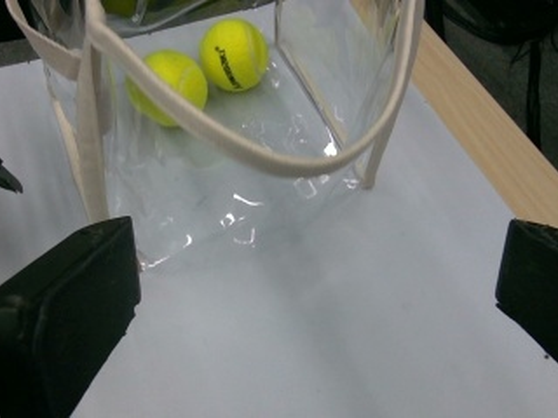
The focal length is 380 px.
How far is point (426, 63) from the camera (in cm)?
45.6
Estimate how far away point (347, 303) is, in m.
0.30
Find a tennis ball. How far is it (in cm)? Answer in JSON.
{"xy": [232, 47], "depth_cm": 35.4}
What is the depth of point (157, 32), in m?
0.41
